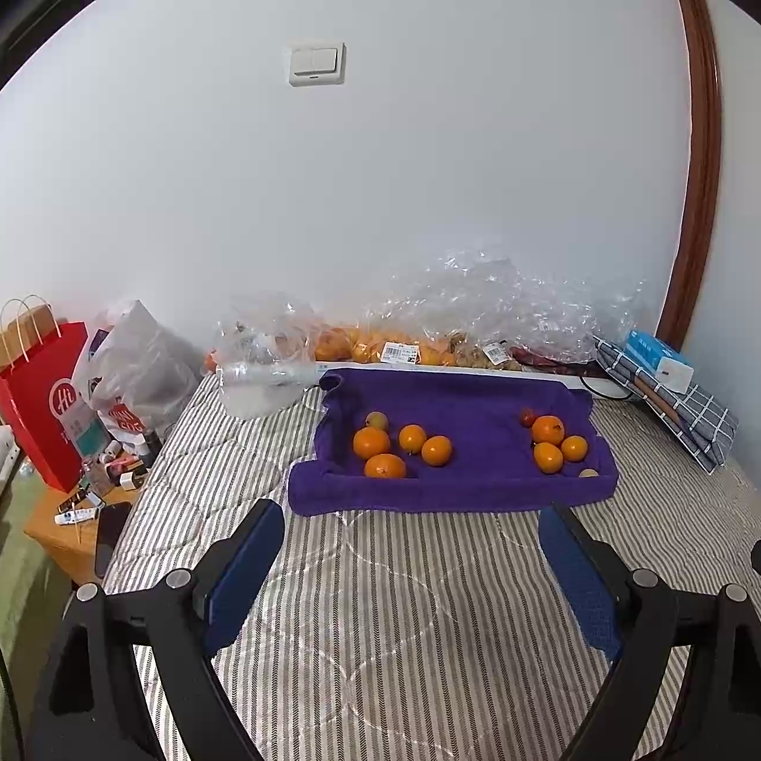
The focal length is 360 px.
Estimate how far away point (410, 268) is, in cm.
59.9
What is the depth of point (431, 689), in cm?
20.5
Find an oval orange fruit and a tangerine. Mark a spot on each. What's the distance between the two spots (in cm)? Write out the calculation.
Oval orange fruit: pixel (370, 442), depth ≈ 38.8 cm
Tangerine: pixel (545, 429), depth ≈ 41.9 cm
Offset across the image ≈ 20.9 cm
Depth offset = 41.9 - 38.8 = 3.1 cm
Straight-line distance = √(offset across the image² + depth offset²) = √(20.9² + 3.1²) = 21.1 cm
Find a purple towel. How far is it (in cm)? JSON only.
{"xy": [503, 482], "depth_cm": 34.2}
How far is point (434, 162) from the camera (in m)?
0.501
